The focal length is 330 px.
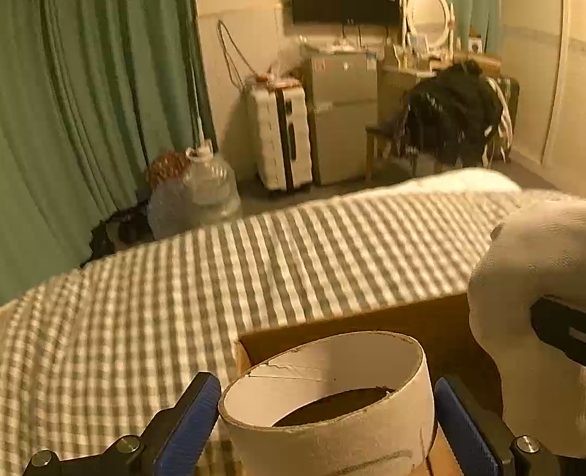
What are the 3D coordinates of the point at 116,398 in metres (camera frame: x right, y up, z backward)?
(-0.177, -0.146, -0.261)

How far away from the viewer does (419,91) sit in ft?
3.726

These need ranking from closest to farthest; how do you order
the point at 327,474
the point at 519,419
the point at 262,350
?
the point at 327,474
the point at 519,419
the point at 262,350

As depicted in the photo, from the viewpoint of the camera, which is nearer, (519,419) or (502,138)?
(519,419)

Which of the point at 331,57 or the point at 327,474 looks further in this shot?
the point at 331,57

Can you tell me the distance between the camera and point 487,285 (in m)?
0.104

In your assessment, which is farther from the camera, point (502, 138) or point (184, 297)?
point (502, 138)

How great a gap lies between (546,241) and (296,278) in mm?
282

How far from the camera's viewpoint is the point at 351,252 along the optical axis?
14.70 inches

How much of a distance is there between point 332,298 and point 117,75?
6.762 feet

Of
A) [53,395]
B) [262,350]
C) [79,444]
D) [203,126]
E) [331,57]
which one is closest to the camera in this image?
[262,350]

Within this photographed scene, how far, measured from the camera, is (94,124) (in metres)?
1.723

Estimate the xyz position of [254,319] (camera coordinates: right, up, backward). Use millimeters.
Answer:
(-40, -81, -325)

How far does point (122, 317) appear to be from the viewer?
13.10 inches

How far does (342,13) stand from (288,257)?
2.022m

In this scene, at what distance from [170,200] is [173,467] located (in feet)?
5.575

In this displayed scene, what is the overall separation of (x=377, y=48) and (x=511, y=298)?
7.619 ft

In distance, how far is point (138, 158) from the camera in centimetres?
198.2

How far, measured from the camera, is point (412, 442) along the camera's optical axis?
0.242ft

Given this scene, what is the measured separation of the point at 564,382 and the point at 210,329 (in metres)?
0.305

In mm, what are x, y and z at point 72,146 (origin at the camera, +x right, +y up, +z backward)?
(-1373, 623, -1673)

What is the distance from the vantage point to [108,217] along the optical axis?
196.3cm

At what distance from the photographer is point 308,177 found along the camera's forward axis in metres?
1.907
